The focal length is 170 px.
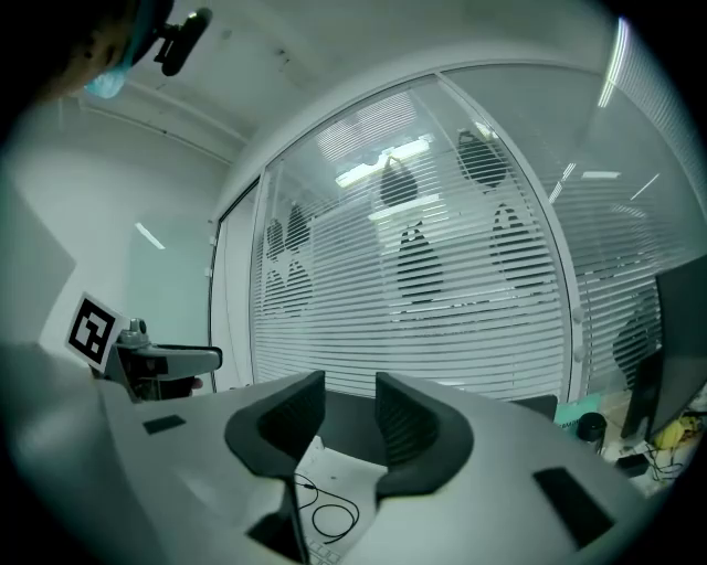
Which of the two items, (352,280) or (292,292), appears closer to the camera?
(352,280)

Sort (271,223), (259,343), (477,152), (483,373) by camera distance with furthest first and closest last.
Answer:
(271,223) → (259,343) → (477,152) → (483,373)

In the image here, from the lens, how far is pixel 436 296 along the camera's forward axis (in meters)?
0.427

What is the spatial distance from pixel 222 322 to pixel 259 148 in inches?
70.38

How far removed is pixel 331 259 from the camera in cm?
63.3

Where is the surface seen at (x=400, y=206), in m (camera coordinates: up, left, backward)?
(0.275, -0.157, -0.518)

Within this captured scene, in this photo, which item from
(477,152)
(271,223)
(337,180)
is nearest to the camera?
(477,152)

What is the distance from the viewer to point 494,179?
36.3 cm

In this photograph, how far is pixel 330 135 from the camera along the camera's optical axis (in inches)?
28.44

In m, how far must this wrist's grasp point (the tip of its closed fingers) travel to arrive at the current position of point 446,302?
0.397

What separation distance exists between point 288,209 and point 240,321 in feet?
4.346

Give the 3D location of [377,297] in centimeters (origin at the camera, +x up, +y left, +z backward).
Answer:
(-2.8, -7.3, -51.7)

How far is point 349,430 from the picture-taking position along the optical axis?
0.416 meters

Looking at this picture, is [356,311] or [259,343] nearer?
[356,311]

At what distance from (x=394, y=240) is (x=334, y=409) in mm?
570

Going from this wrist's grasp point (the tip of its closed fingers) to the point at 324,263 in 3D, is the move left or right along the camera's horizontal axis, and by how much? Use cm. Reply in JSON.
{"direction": "left", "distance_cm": 11.1}

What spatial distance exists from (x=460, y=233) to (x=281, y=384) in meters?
0.521

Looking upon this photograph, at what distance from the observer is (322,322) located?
1.992ft

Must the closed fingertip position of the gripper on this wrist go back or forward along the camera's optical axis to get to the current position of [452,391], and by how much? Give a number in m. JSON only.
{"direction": "back", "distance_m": 0.039}

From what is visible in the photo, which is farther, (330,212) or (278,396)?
(330,212)

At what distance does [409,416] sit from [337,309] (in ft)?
1.714

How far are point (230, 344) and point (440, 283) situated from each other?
2.022 metres

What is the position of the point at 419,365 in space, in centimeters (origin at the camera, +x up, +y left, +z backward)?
(-21.2, -17.9, -41.6)

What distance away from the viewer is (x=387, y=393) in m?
0.089

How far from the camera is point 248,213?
1263 mm

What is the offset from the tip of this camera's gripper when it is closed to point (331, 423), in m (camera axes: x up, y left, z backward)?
(-0.379, 0.063, -0.340)

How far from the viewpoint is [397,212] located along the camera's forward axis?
0.523 m
